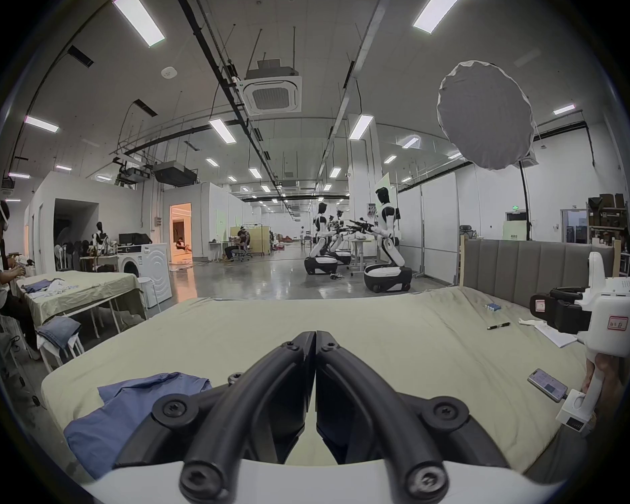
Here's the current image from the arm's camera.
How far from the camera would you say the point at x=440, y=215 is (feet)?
8.9 ft
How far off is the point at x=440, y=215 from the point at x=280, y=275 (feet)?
11.5 ft
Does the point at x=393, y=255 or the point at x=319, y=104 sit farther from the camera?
The point at x=319, y=104
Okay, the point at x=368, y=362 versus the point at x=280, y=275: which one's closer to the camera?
The point at x=368, y=362
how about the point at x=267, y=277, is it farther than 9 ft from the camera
Yes
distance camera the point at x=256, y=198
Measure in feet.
26.6 ft
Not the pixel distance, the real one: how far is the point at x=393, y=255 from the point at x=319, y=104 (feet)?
18.1 ft
